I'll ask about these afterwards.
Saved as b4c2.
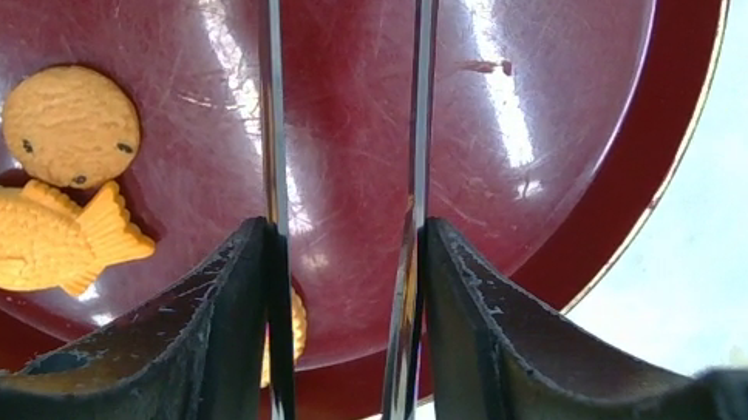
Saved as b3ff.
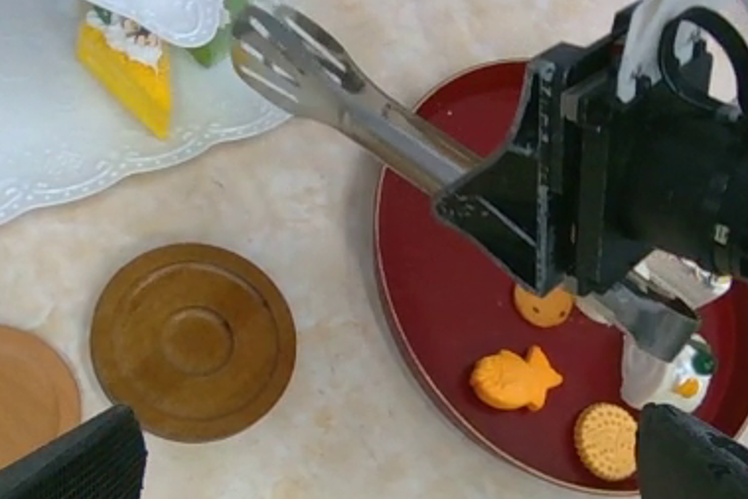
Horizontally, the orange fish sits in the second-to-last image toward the left.
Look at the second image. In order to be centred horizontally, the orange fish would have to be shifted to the left.
